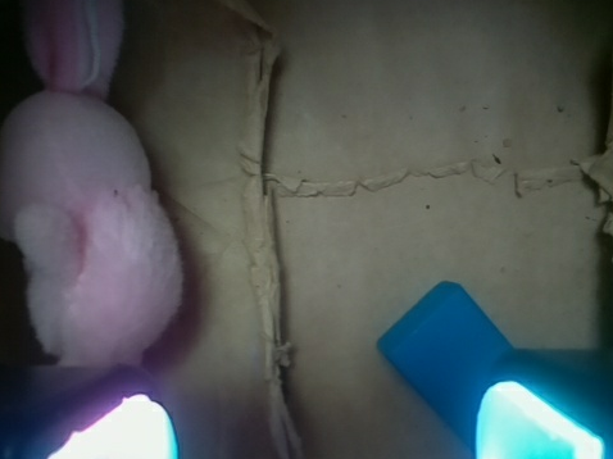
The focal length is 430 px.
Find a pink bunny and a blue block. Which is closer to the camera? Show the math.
Pink bunny: pixel (85, 237), depth ~ 8.8 cm
Blue block: pixel (443, 339), depth ~ 12.1 cm
Depths: 8.8 < 12.1
Closer to the camera: pink bunny
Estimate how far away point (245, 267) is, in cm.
12.4
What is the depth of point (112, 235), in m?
0.091
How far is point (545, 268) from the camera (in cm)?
13.0
